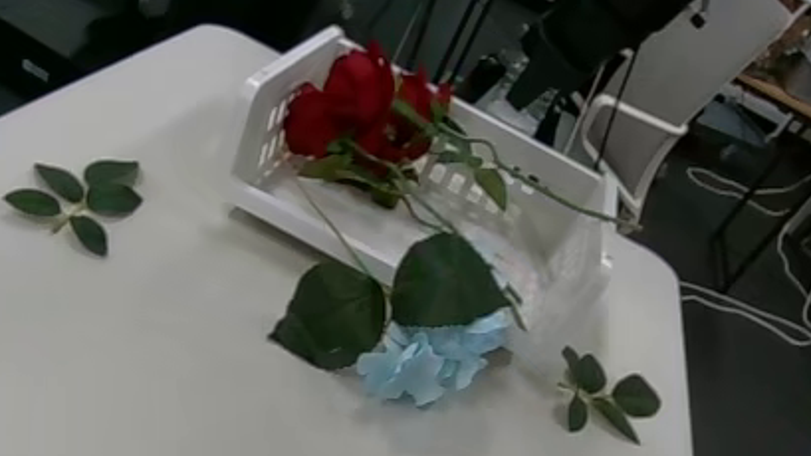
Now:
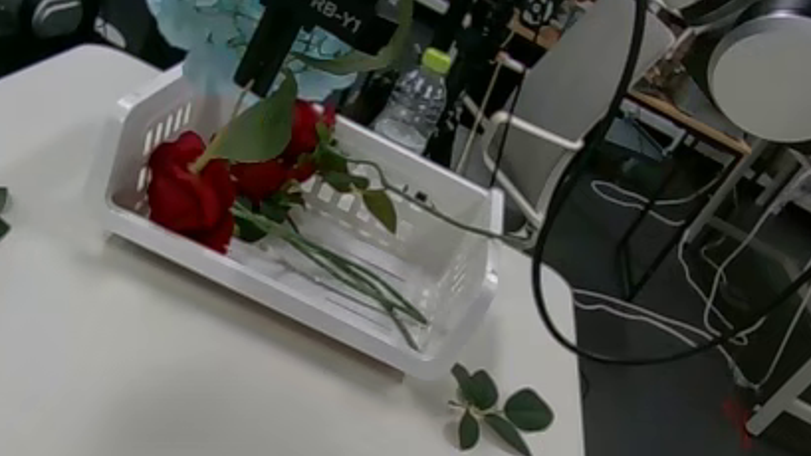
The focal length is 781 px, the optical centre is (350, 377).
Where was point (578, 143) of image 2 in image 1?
[682, 128]
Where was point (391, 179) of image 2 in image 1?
[504, 159]
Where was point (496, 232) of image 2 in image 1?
[611, 216]
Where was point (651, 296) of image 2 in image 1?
[746, 289]
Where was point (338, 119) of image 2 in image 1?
[451, 99]
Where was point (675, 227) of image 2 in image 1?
[775, 217]
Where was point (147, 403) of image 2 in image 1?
[272, 371]
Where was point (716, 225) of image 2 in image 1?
out of view
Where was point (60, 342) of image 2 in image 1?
[191, 309]
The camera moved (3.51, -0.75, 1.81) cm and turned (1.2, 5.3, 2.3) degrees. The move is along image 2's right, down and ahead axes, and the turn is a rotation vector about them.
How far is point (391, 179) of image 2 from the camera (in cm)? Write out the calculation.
In image 1: (504, 159)
Lens distortion: small
Without the rotation = (504, 159) rotated by (-1.2, -5.3, -2.3) degrees = (421, 175)
Shift in x = 421 - 391 = 30 px
Pixels from centre = 421 - 350 = 71 px
Depth = (focal length · move right - pixels from centre · move ahead) / shift = (781 · 3.51 - 71 · 1.81) / 30 = (2741.31 - 128.51) / 30 = 2612.8 / 30 = 87.1 cm
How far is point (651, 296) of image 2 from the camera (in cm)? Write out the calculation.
In image 1: (746, 289)
Lens distortion: small
Without the rotation = (746, 289) rotated by (-1.2, -5.3, -2.3) degrees = (655, 295)
Shift in x = 655 - 651 = 4 px, too small to triangulate
Estimated depth ≈ 320.1 cm
